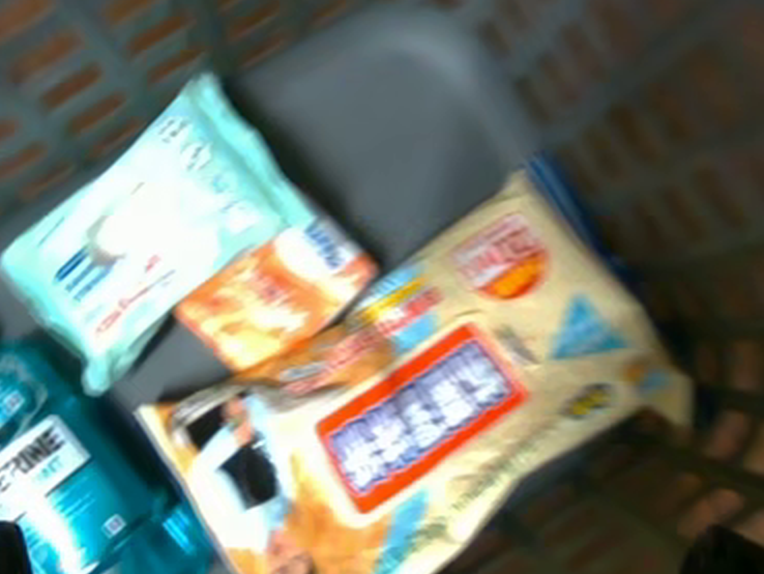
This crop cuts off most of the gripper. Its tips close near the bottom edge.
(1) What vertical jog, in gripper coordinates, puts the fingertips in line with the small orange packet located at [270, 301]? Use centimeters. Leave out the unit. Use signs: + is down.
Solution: 4
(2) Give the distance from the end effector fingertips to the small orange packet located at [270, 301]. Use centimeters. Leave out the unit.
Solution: 19
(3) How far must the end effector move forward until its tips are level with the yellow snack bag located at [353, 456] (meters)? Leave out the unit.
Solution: 0.14
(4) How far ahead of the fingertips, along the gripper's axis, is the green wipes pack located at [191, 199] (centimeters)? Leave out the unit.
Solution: 19
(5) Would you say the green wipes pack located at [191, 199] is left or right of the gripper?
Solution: left
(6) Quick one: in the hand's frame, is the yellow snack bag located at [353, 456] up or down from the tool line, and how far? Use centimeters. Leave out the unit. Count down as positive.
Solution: 9
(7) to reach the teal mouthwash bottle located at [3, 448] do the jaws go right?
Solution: Nope
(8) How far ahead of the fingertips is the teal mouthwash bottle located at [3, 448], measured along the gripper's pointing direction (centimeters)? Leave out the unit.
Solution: 15
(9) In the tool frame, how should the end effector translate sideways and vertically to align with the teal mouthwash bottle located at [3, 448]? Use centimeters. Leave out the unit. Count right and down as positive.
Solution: [-14, 9]
